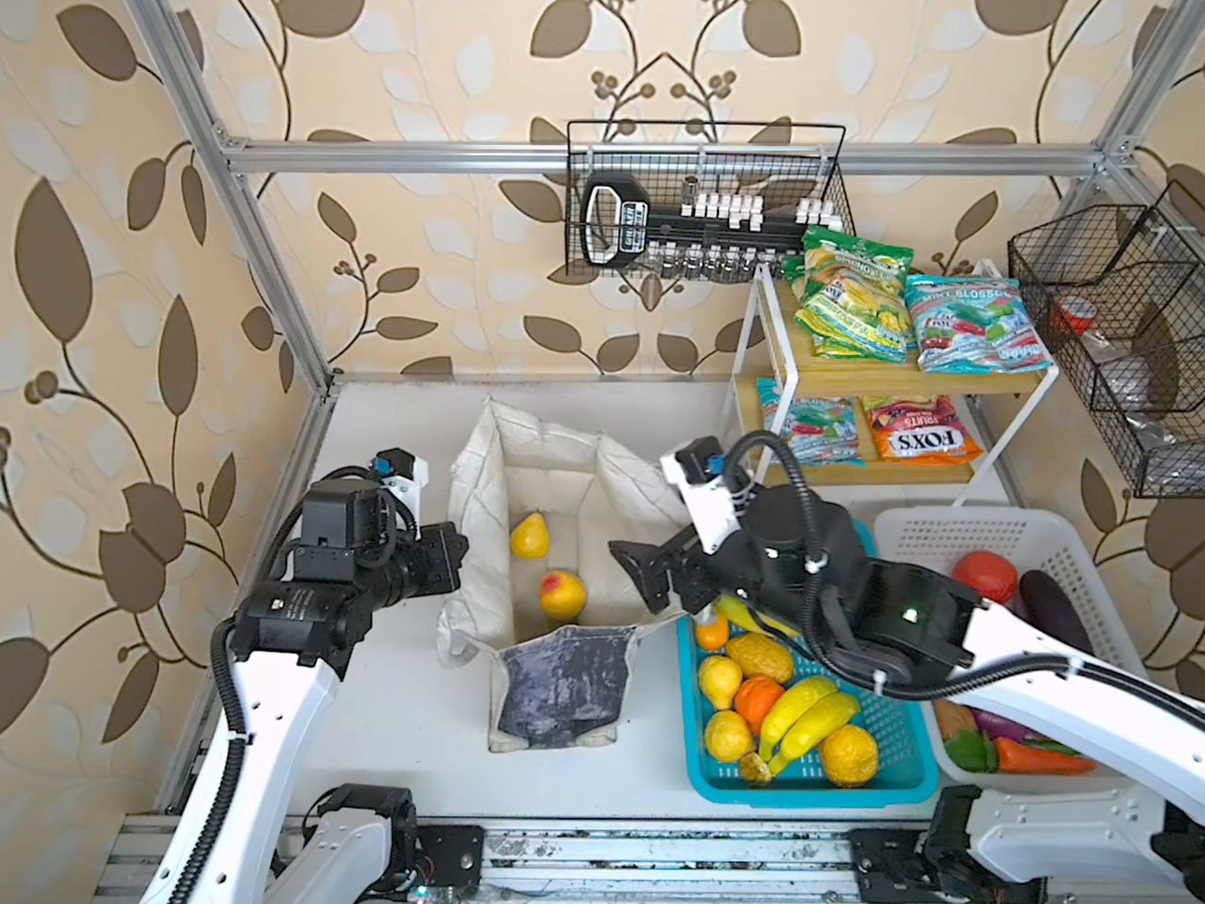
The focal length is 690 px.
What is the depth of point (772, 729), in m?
0.773
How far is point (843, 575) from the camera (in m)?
0.472
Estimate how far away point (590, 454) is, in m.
0.834
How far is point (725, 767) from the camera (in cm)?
82.3
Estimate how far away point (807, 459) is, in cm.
88.9
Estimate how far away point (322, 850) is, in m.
0.583
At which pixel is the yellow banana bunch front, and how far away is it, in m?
(806, 713), 0.788 m
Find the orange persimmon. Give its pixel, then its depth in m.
(756, 696), 0.814 m
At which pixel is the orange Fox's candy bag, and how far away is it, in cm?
(914, 432), 91.2 cm
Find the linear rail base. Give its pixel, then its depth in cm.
(471, 874), 74.7 cm
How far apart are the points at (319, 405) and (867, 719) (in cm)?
103.0
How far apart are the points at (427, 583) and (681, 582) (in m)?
0.254
